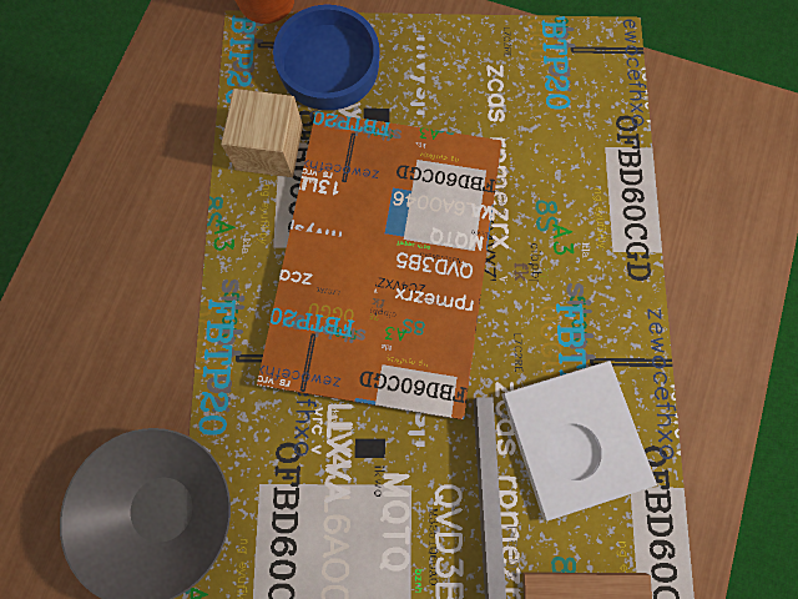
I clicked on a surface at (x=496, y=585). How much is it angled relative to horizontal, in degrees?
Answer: 0
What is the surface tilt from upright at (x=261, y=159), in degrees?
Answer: 0
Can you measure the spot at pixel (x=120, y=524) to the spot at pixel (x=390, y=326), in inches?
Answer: 9.5
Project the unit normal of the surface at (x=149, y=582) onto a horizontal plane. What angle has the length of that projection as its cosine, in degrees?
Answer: 50
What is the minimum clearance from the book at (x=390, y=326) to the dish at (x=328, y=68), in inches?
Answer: 0.3
